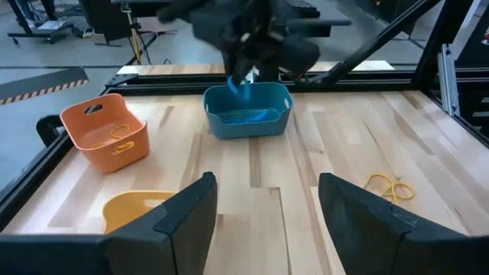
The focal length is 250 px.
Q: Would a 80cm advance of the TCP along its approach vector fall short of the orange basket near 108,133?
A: No
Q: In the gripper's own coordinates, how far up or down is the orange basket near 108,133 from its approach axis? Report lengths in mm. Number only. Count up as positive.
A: -90
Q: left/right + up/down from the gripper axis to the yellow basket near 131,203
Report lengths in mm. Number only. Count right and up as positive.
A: (-144, -111)
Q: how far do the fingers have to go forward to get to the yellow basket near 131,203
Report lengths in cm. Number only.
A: 14.6
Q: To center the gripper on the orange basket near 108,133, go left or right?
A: left
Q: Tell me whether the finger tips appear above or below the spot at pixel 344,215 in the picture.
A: Above
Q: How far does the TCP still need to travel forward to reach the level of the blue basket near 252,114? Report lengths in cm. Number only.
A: 38.6
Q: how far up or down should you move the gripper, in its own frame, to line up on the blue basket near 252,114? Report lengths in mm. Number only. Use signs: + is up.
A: -67
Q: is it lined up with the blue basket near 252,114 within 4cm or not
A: No
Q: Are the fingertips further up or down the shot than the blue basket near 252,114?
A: Down
